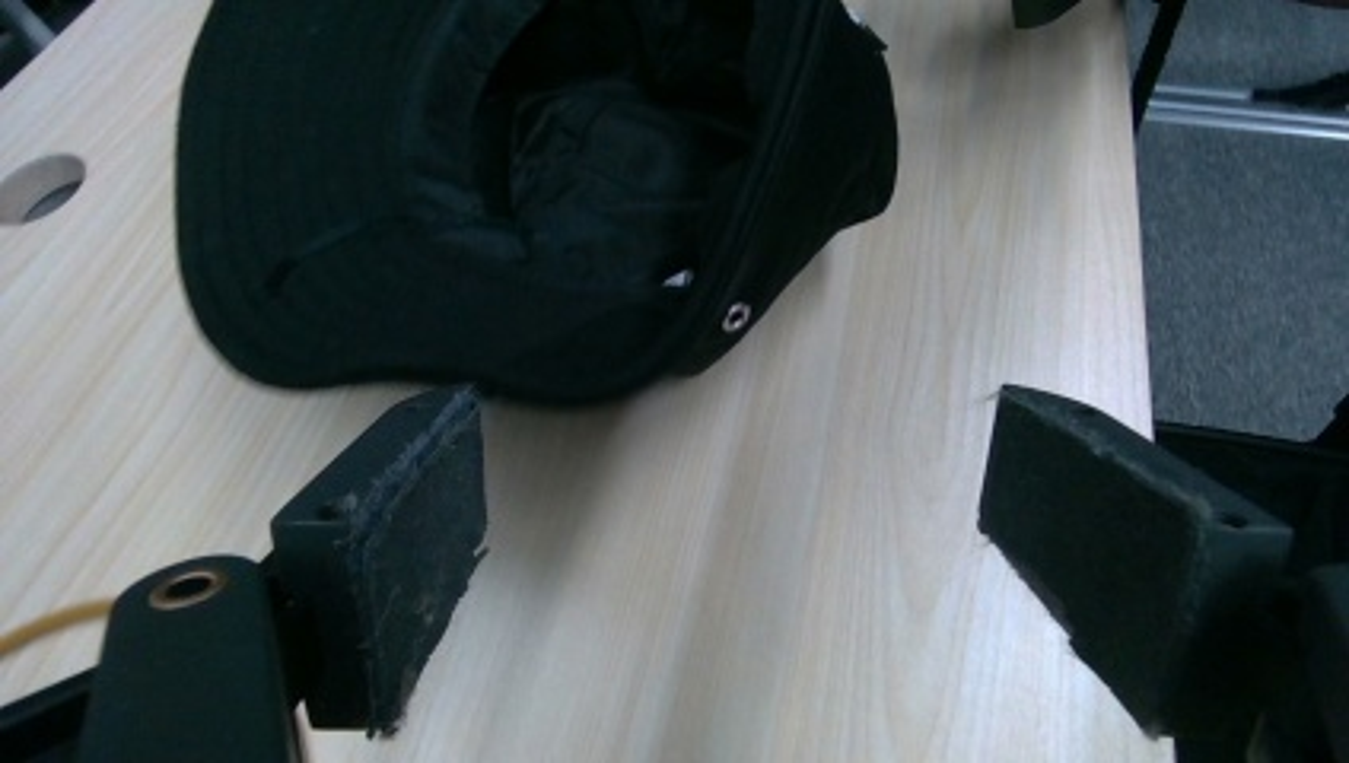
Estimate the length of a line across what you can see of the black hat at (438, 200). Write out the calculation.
True size ≈ 23.3 cm
Endpoints: (179, 200), (889, 200)
Size in the image = 889 - 179 = 710 px
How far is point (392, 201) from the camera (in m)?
0.23
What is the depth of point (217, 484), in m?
0.26
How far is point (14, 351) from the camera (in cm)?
29.5
